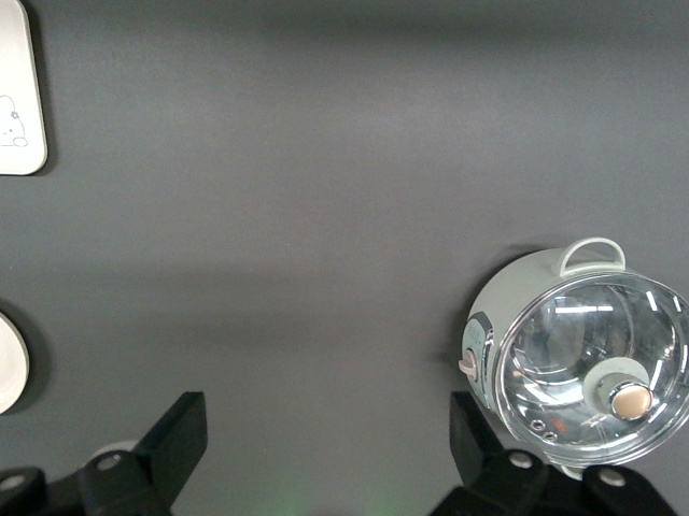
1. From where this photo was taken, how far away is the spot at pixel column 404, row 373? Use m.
0.61 metres from the camera.
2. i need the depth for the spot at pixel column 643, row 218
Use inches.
It's 22 inches away.
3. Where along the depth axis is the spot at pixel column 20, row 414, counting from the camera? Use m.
Depth: 0.63 metres.
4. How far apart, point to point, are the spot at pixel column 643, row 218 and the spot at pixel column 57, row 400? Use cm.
Best guess: 88 centimetres.
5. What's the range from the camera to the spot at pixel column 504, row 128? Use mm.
It's 529 millimetres away.
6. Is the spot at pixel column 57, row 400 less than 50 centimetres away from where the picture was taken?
No
